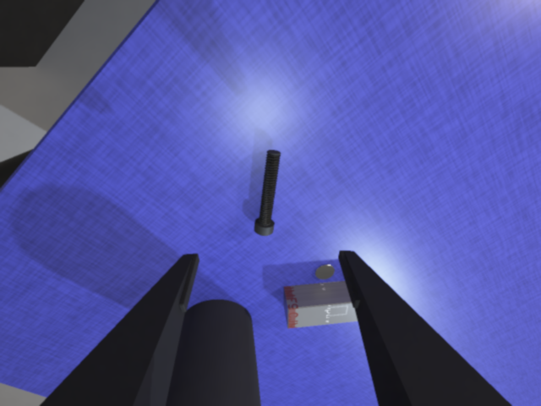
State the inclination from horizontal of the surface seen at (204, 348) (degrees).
87°
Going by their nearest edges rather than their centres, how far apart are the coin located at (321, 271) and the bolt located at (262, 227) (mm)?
65mm
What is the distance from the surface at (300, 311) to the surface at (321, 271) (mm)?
41mm
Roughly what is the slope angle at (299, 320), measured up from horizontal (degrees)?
0°
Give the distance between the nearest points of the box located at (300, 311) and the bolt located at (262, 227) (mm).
70mm
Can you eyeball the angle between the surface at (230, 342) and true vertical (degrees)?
3°
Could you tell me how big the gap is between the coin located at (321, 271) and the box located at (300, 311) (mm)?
5mm
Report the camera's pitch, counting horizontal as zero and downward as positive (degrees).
61°
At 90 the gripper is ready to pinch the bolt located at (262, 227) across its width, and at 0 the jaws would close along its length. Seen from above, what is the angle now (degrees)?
82°
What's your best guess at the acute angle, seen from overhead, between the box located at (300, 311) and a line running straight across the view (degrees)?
1°
